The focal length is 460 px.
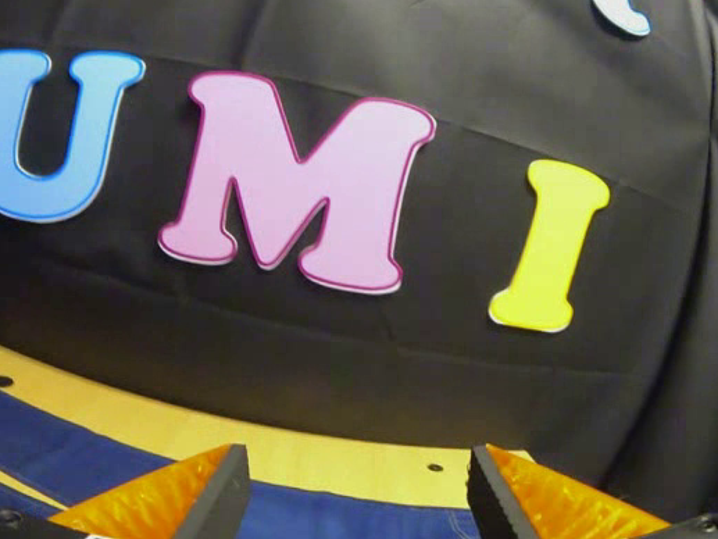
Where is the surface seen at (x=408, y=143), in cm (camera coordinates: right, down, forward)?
(6.7, -19.0, 57.0)

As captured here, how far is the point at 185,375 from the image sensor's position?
64.7 cm

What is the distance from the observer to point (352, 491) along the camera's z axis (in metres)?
0.559

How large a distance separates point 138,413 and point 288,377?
0.261 meters

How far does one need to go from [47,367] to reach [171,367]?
27.0 cm

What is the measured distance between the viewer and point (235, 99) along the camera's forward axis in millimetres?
528

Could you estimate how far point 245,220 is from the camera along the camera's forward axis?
1.862ft

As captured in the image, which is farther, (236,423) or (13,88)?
(236,423)

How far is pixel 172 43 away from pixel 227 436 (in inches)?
26.40

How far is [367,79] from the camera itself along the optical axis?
0.550m

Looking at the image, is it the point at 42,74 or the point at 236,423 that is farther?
the point at 236,423

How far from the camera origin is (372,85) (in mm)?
552

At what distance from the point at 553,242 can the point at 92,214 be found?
0.687 meters

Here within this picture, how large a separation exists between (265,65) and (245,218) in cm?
23.7

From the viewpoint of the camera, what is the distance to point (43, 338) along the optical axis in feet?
2.001

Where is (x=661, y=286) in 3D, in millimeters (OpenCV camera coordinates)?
(570, 43, 700)

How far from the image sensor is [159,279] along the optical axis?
1.924ft

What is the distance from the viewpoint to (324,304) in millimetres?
619

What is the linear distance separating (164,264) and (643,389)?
36.18 inches

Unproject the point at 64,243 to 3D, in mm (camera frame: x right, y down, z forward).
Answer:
(-435, -39, 554)
